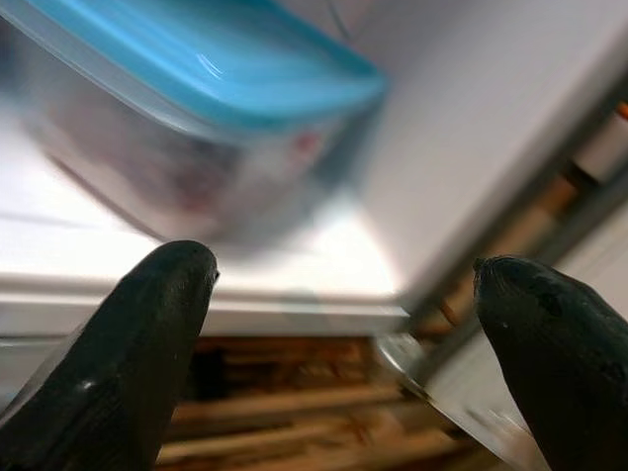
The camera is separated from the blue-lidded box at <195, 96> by 12 centimetres.
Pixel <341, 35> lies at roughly 28 centimetres from the camera.
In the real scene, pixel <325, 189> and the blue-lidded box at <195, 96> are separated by 14 centimetres, point to point.
